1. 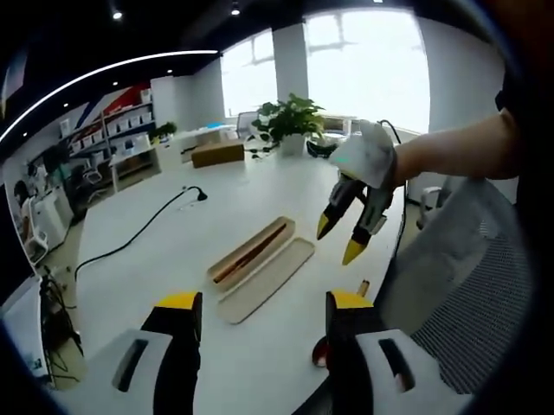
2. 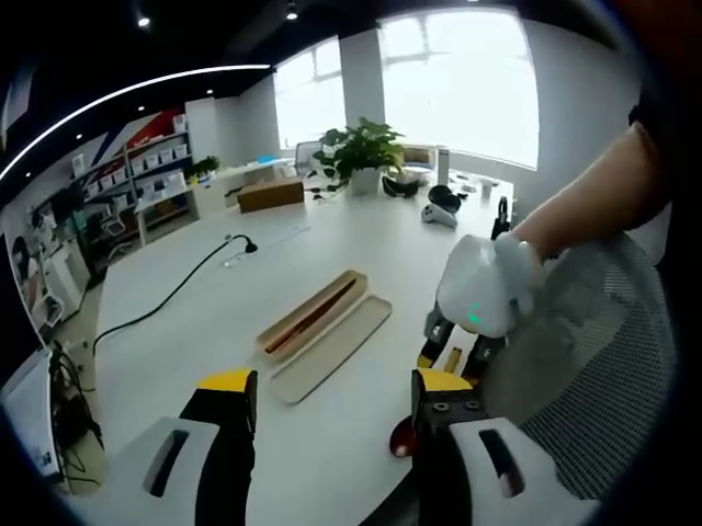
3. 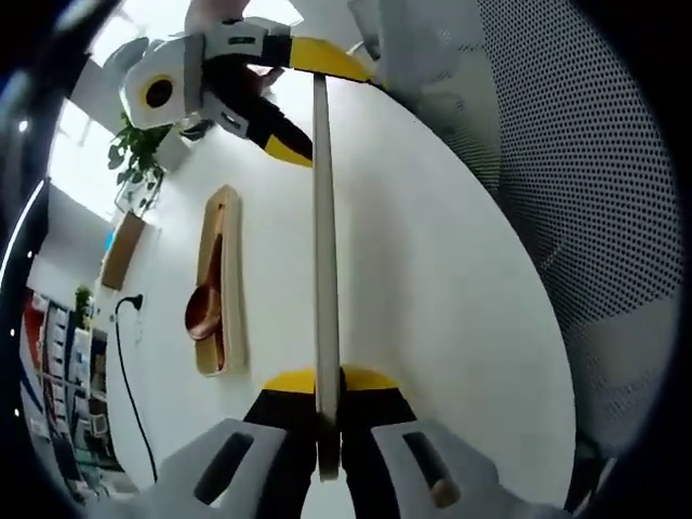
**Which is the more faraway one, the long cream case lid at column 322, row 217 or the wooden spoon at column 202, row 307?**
wooden spoon

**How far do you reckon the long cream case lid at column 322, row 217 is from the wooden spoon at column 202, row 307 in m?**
0.17

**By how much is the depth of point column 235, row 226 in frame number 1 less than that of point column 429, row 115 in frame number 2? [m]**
1.61

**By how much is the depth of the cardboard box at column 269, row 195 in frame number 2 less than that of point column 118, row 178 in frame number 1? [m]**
2.58

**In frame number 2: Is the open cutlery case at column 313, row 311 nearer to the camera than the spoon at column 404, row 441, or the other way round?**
spoon

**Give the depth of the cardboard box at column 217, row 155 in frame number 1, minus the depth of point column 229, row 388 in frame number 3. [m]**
0.79

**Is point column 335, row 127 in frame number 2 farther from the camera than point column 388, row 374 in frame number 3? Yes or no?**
yes

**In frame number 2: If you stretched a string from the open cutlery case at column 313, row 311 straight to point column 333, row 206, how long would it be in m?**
0.62

